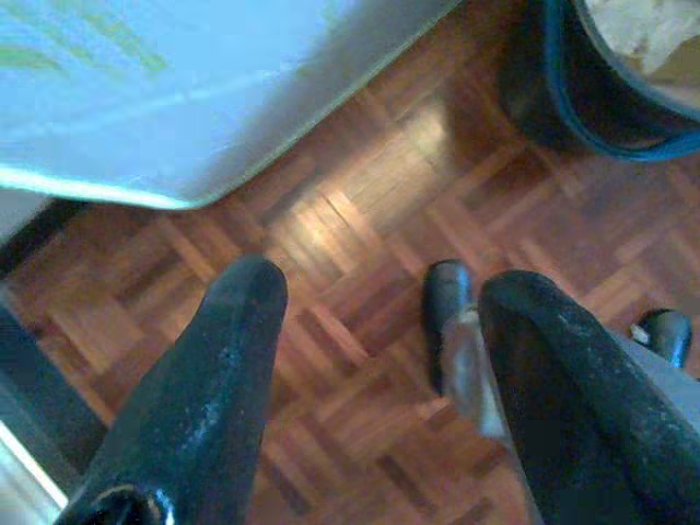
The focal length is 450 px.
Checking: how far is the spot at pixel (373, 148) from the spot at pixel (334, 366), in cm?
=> 33.4
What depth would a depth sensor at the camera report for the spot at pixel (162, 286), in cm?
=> 69.9
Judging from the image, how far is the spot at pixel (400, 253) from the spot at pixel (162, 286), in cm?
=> 37.4
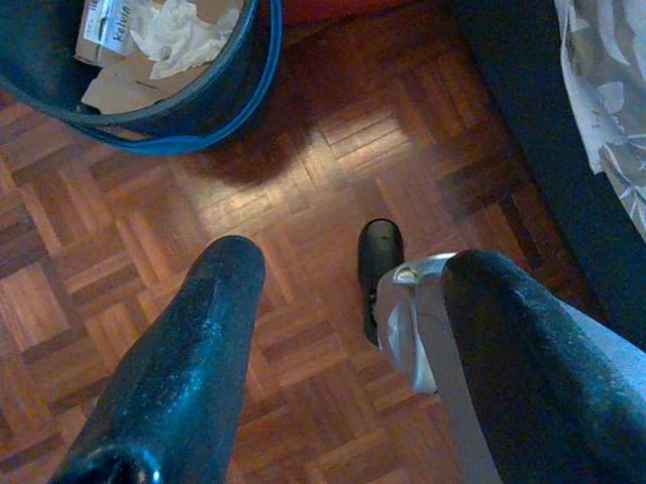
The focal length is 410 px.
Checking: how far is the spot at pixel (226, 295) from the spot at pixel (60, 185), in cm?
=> 72.3
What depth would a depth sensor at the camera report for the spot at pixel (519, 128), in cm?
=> 58.3
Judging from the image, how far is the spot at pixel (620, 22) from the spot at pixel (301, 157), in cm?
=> 41.6
